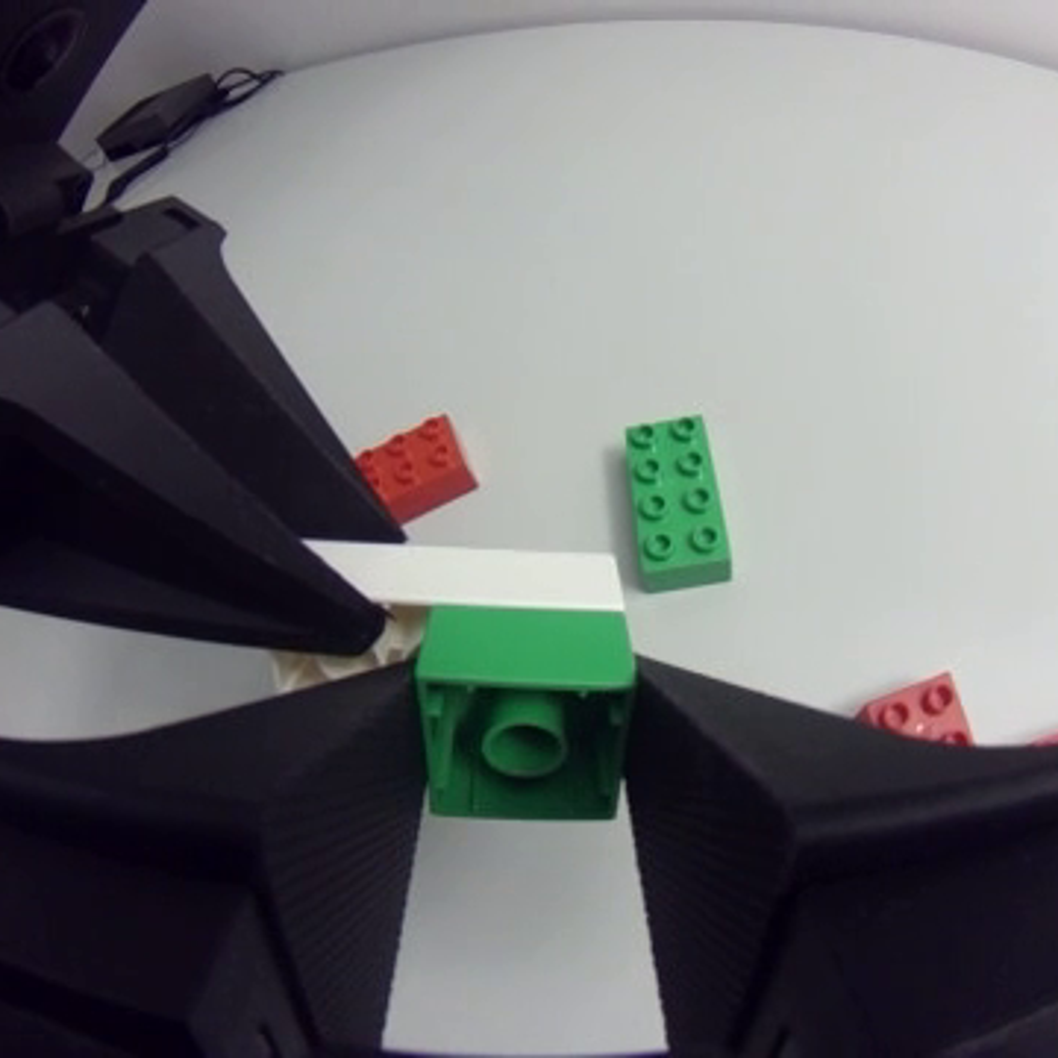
<question>the depth at the green two-by-four brick at (x=677, y=504)? [cm] Roughly is fine. Format: JSON</question>
<answer>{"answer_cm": 24}</answer>
<question>gripper aperture needed for the green two-by-four brick at (x=677, y=504)? [cm] Roughly is fine. Format: JSON</question>
<answer>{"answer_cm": 3}</answer>
<question>What depth would a depth sensor at the camera report for the white brick at (x=477, y=577)? [cm] Roughly is fine. Format: JSON</question>
<answer>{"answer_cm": 12}</answer>
